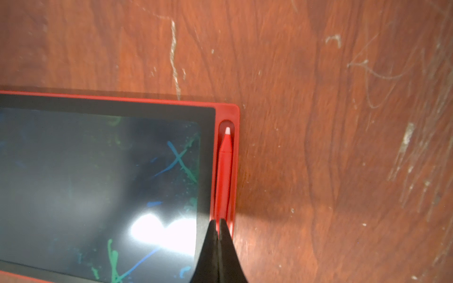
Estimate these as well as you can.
For the fingers to line up with the red stylus at (225, 152), the hand should shift 0.1 in right.
Laterally, the writing tablet at (107, 164) lies away from the gripper tips by 3.2 in left.
In the gripper's camera frame, the direction toward the writing tablet at (107, 164) is up.
Aiming the end effector at the red stylus at (225, 152) requires, in the camera image, a move up.
The writing tablet at (107, 164) lies ahead of the gripper tips, along the gripper axis, by 1.2 in.
Only counting the approach direction, the red stylus at (225, 152) is forward of the fingertip plane by 1.0 in.
